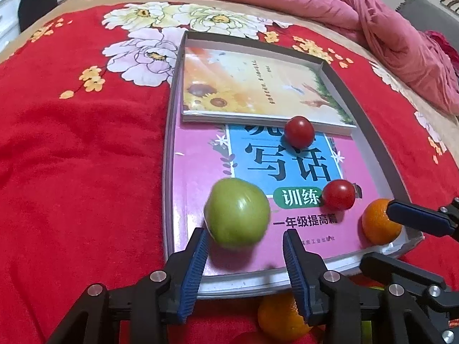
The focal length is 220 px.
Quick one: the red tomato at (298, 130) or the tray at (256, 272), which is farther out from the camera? My answer is the red tomato.
